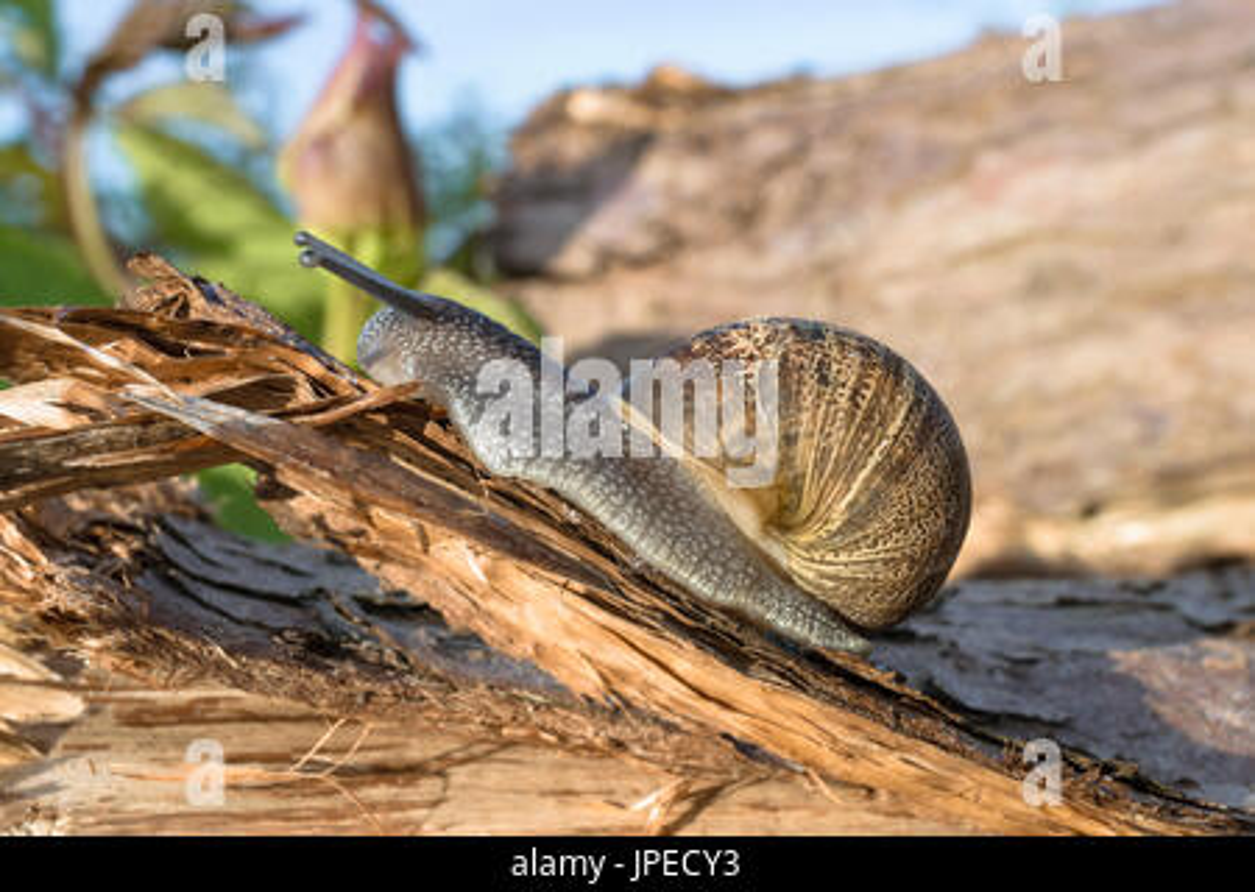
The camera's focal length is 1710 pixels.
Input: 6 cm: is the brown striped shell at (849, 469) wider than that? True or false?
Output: false
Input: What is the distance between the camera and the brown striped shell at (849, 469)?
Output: Around 15.9 cm.
